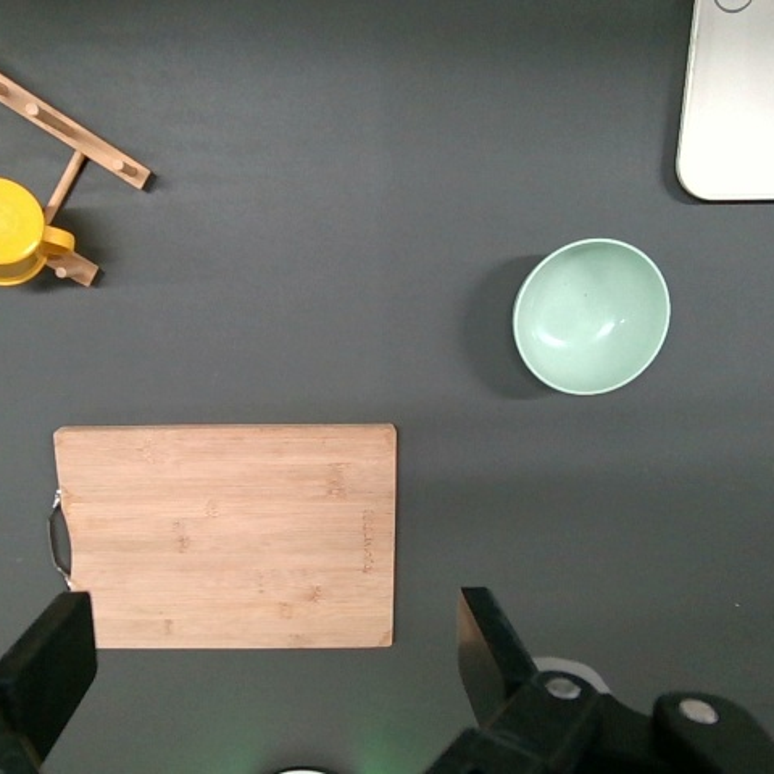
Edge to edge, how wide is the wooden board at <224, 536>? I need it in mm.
326 mm
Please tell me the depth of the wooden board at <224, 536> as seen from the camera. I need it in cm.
62.4 cm
